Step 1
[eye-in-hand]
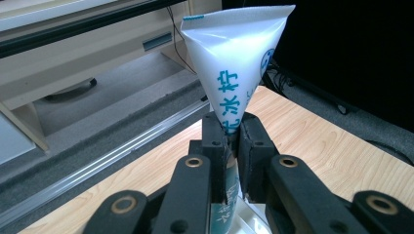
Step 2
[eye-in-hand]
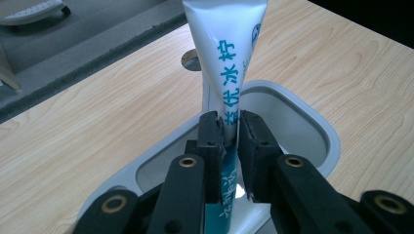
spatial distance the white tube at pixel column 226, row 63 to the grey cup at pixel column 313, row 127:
8.7 centimetres
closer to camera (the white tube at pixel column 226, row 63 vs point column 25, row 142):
The white tube at pixel column 226, row 63
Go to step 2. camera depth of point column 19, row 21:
128.0 centimetres
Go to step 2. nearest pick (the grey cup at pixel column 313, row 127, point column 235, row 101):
Point column 235, row 101
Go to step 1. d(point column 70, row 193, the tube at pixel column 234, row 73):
128.5 centimetres
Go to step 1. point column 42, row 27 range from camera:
94.1 centimetres
